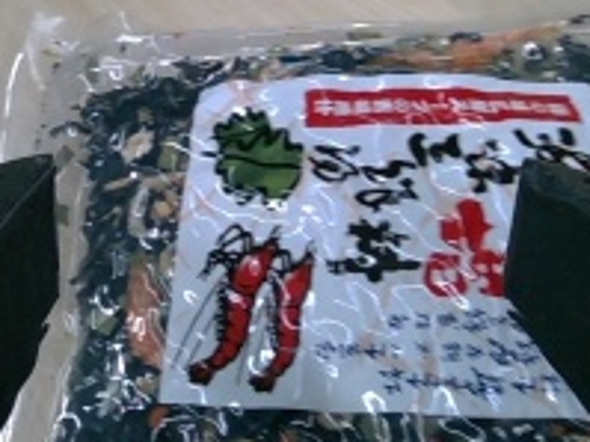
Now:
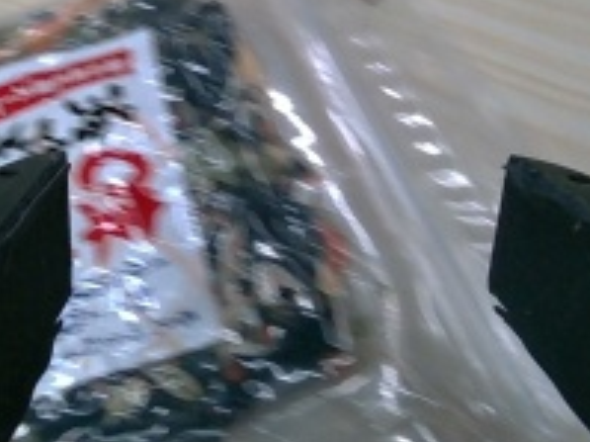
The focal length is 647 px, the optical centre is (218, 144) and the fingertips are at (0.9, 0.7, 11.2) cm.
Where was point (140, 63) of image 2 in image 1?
[589, 116]
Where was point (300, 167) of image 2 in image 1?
out of view
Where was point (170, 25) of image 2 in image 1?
out of view
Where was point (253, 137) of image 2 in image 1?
out of view
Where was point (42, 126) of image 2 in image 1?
[489, 144]
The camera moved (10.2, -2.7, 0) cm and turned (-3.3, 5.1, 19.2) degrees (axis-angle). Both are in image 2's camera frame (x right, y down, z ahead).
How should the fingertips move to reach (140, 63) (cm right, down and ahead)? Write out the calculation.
Match in image 1: (589, 116)
Lens distortion: small
With the camera's turn undone = (589, 116) rotated by (3.3, -5.1, -19.2) degrees = (486, -26)
Parallax in x = 486 - 140 = 346 px
Pixels from centre = 486 - 218 = 268 px
Depth = (focal length × move right - pixels from centre × move ahead) / parallax = (647 × 10.2 - 268 × 0) / 346 = (6599.4 - 0) / 346 = 6599.4 / 346 = 19.1 cm
Right of the camera = (x - centre x) × depth / focal length = (140 - 218) × 19.1 / 647 = -2.3 cm
Down from the camera = (y - centre y) × depth / focal length = (63 - 144) × 19.1 / 647 = -2.4 cm
From the fingertips = (right, down, depth) - fingertips = (-2.3, -2.4, 19.1) - (0.9, 0.7, 11.2) = (-3.2, -3.1, 7.9) cm
Between the fingers? no
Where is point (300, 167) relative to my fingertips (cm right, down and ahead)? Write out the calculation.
Match in image 1: out of view, so can't triangulate
Estimated depth ≈ 16.6 cm
Right of the camera = (x - centre x) × depth / focal length = (300 - 218) × 16.6 / 647 = 2.1 cm
Down from the camera = (y - centre y) × depth / focal length = (167 - 144) × 16.6 / 647 = 0.6 cm
From the fingertips = (right, down, depth) - fingertips = (2.1, 0.6, 16.6) - (0.9, 0.7, 11.2) = (1.2, -0.1, 5.4) cm
Between the fingers? no
